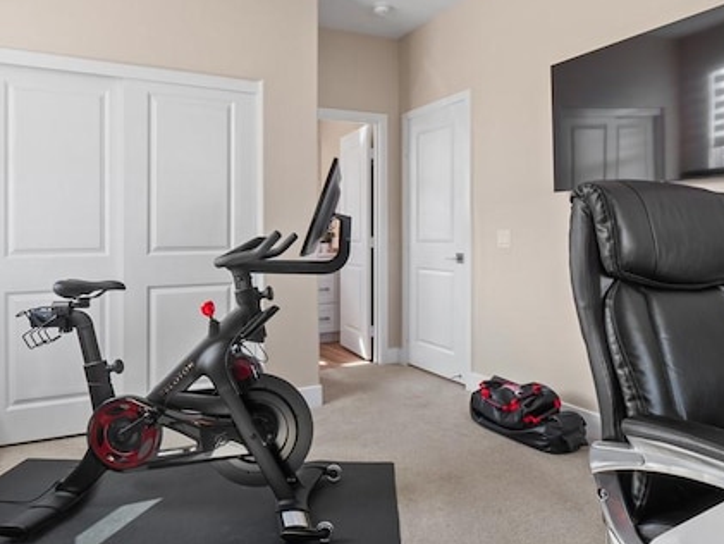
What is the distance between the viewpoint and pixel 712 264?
144 centimetres

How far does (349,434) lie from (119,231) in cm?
174

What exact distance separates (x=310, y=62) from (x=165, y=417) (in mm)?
2455

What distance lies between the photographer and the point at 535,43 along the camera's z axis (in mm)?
3376

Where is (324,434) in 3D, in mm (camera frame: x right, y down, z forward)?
(-213, 904, 3150)

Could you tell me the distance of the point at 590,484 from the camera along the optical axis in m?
2.50

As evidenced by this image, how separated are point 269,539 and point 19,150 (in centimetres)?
237

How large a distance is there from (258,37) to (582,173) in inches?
84.3

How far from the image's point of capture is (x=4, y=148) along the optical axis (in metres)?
2.89

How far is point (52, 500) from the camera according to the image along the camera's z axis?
7.25 ft

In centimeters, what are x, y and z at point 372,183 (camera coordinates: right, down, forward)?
(9, -79, 483)

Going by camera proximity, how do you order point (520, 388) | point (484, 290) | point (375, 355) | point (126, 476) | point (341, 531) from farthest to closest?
point (375, 355) → point (484, 290) → point (520, 388) → point (126, 476) → point (341, 531)

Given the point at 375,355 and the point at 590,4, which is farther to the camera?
the point at 375,355

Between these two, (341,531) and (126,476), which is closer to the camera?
(341,531)

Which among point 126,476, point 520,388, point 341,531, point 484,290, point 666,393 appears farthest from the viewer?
point 484,290

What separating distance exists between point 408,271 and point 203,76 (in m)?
2.34

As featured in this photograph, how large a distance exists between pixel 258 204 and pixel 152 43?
1.12 m

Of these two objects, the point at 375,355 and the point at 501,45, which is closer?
the point at 501,45

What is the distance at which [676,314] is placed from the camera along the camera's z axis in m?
1.36

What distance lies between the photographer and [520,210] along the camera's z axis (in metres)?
3.57

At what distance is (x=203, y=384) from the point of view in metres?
3.18

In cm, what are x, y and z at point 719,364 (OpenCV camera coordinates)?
(85, 22, 134)

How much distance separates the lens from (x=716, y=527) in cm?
56
